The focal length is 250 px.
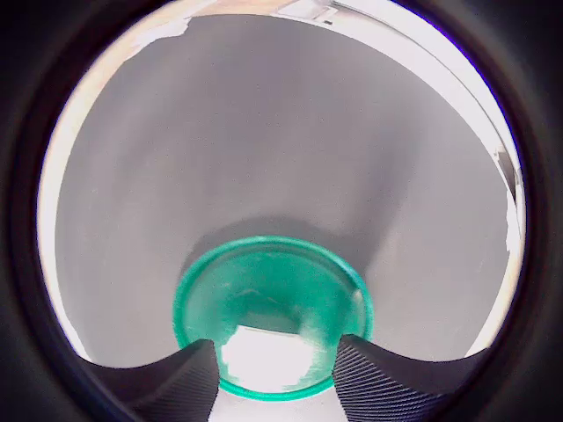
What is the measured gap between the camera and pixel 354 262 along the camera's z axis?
9.4 cm

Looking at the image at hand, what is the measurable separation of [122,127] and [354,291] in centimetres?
14.2

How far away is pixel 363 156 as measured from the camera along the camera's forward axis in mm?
94

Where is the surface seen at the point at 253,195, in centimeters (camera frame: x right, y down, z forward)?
(-1.1, -0.8, 9.4)

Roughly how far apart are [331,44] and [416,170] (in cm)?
8.1

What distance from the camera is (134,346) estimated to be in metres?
0.092

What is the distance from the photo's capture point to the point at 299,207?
94mm

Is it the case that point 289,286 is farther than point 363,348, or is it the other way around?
point 289,286

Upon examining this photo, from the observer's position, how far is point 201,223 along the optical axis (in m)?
0.094

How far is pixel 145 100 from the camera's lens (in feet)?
0.314

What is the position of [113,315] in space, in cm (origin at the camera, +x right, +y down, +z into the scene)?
(-10.1, 5.8, 9.3)

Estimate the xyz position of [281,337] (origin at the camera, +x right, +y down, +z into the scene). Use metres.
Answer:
(-0.001, 0.049, 0.091)

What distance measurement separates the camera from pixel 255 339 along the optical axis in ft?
0.297

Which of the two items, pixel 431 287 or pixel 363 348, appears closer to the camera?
pixel 363 348

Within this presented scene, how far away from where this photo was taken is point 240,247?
8.9cm

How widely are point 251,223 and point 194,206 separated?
24 mm

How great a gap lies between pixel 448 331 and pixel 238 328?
12.2 cm

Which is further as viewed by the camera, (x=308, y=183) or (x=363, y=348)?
(x=308, y=183)

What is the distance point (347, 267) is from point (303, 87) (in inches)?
3.05

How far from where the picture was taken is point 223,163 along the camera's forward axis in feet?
0.310

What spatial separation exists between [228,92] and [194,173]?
4.0 centimetres
